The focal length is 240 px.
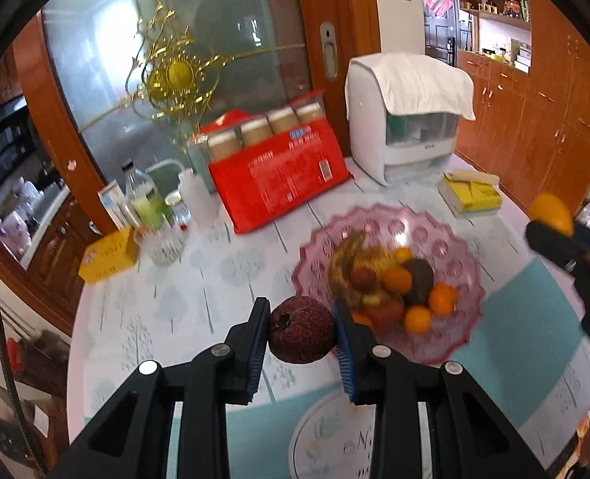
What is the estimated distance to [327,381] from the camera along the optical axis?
0.284 meters

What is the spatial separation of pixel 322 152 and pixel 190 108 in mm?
326

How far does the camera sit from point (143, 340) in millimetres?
352

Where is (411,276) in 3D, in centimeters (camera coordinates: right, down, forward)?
(15.7, 4.9, 29.8)

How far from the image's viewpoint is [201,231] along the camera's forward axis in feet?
1.729

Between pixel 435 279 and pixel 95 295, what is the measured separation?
28.67 inches

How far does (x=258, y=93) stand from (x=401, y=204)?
1.392 ft

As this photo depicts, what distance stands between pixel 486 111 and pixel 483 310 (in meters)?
1.935

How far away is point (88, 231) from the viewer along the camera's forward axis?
1.248 m

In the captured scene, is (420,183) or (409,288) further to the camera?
(420,183)

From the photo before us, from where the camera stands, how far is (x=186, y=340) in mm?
348

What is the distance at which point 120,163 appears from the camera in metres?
0.495

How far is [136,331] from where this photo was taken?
1.200 feet

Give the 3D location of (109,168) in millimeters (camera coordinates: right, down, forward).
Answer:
(-491, -191, 487)

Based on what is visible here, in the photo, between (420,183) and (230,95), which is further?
(420,183)

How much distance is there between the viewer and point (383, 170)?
19.26 inches

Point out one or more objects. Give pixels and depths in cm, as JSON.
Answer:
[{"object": "dark red fruit", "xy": [301, 328], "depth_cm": 9.5}]

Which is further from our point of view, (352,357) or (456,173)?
(456,173)
